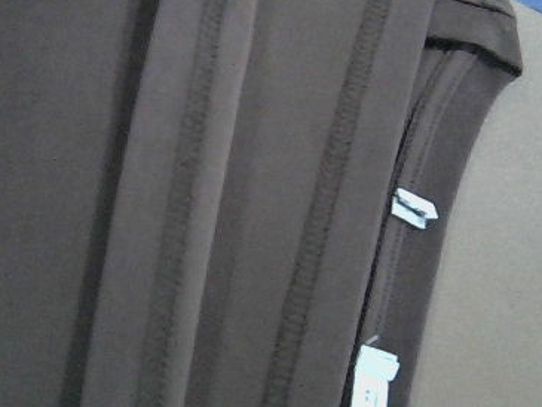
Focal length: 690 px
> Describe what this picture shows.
A dark brownish-grey piece of fabric with long folds and stitched seams lies on a light surface, with small white tags along a seam on its right side.
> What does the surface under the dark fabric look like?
A plain, light beige-grey surface
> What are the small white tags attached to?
The dark fabric, along a seam
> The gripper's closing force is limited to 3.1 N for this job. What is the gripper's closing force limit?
The closing force limit is 3.1 N.
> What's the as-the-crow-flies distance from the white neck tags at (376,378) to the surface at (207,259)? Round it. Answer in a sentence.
It's about 6 centimeters.
